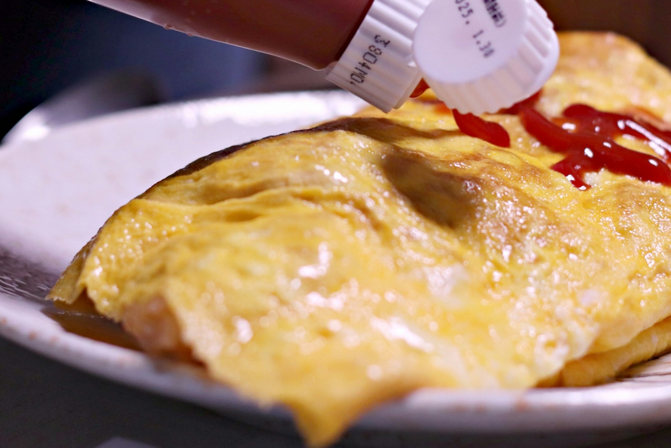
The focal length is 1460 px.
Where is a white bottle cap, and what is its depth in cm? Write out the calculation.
Pixel: (450, 43)
Endpoints: (342, 55), (557, 39)
Size in pixels = √((557 - 342)² + (55 - 39)²) = 216 px
True size ≈ 4.6 cm
Depth = focal length × true size / size in pixels = 1460 × 4.6 / 216 = 31.1 cm
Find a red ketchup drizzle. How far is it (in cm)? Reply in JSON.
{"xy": [656, 138], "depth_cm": 36.7}
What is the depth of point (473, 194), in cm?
31.6
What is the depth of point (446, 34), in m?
0.313
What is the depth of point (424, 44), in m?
0.313
